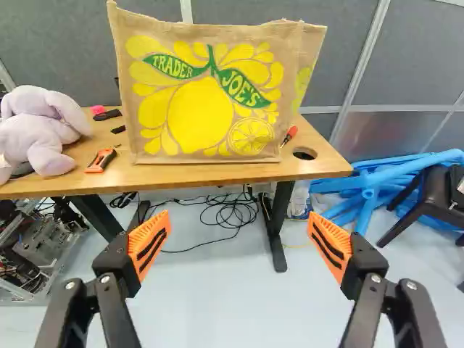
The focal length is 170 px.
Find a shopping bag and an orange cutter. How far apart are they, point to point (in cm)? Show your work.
Shopping bag: at (199, 109), depth: about 44.8 cm
Orange cutter: at (101, 160), depth: about 48.2 cm
Gap across the image: about 31.2 cm
Depth gap = 48.2 - 44.8 = 3.4 cm
Total distance = sqrt(gap across the image^2 + depth gap^2) = sqrt(31.2^2 + 3.4^2) = 31.4 cm
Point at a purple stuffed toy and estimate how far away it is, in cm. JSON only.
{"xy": [43, 131], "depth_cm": 43.9}
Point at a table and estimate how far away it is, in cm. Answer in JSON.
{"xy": [217, 175], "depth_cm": 46.5}
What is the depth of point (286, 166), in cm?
49.0
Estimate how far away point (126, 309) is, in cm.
8.9
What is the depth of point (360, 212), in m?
1.088
